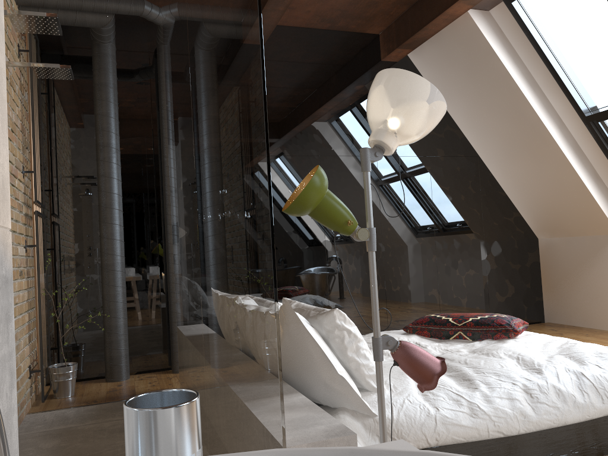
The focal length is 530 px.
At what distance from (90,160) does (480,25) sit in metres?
3.81

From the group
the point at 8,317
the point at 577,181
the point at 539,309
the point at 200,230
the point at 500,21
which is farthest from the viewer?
the point at 539,309

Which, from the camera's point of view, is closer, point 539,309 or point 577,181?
point 577,181

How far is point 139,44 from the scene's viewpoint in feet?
16.3

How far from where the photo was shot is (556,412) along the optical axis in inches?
90.4

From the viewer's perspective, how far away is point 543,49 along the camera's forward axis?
4.82 metres

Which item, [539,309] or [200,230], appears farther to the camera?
[539,309]

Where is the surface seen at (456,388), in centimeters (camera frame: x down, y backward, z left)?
(70, -230, -67)

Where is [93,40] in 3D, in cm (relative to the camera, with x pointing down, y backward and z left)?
(-165, -462, 185)

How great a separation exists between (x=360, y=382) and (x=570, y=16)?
3.91 m

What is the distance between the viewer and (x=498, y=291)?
613cm

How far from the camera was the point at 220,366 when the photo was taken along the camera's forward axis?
7.44 ft

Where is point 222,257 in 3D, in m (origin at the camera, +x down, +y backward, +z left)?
(0.12, -2.11, 0.32)

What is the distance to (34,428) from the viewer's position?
10.9ft

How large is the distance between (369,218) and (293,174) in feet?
12.4

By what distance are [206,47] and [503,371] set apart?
199 cm

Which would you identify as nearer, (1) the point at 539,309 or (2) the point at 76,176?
(2) the point at 76,176

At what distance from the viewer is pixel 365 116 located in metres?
5.71

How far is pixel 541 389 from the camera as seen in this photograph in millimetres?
2357

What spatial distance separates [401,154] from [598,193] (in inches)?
79.2

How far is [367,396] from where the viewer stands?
7.05 feet

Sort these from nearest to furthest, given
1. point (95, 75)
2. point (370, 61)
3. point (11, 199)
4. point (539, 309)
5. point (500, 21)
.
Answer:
1. point (11, 199)
2. point (95, 75)
3. point (500, 21)
4. point (370, 61)
5. point (539, 309)

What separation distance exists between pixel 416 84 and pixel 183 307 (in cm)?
245
